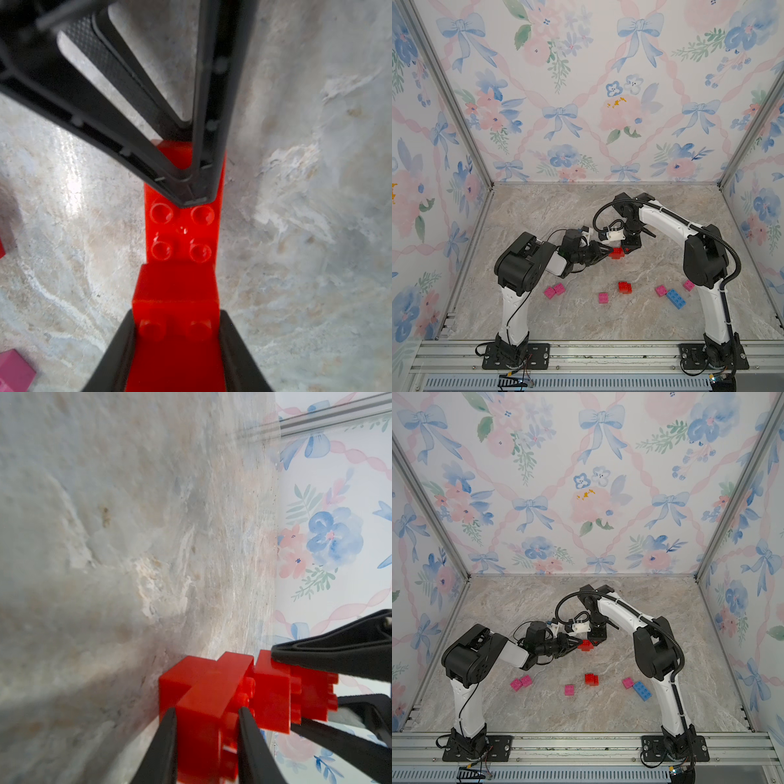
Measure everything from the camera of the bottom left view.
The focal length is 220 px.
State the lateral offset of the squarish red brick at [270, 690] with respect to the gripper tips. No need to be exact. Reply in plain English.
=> For the squarish red brick at [270, 690]: 3 cm right.
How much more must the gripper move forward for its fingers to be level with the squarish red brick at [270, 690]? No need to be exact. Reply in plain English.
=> Estimated 2 cm.
